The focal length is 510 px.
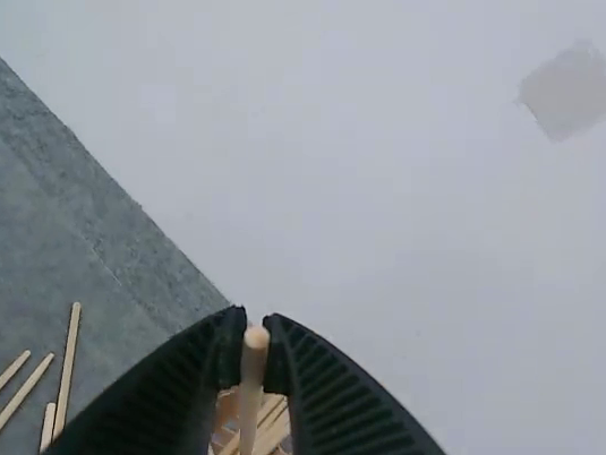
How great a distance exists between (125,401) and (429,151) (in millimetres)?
370

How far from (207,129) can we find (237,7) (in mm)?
109

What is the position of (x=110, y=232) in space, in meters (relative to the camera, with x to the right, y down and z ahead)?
(-0.185, 0.005, 0.490)

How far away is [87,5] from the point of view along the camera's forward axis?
0.474 metres

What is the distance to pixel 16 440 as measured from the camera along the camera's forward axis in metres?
0.316

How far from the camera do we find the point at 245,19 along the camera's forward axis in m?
0.436

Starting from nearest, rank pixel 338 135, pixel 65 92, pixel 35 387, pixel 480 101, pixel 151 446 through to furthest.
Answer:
pixel 151 446 → pixel 35 387 → pixel 480 101 → pixel 338 135 → pixel 65 92

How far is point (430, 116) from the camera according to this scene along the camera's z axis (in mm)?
412

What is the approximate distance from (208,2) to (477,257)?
0.317m

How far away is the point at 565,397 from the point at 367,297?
192mm

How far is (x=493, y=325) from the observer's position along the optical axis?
1.485ft

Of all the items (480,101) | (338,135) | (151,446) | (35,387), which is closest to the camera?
(151,446)

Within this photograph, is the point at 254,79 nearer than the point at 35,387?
No

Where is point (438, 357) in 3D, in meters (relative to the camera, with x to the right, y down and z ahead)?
(0.127, 0.121, 0.479)

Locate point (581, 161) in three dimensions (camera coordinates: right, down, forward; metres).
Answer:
(0.209, -0.050, 0.388)

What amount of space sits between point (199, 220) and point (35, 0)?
0.261 m

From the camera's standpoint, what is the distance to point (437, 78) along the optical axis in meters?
0.402

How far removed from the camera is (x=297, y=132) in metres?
0.452

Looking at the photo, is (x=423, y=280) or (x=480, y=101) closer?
(x=480, y=101)

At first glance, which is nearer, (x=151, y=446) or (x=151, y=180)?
(x=151, y=446)

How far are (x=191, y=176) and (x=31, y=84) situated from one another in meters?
0.193

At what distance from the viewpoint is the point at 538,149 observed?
0.395m

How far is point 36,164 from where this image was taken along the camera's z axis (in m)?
0.482
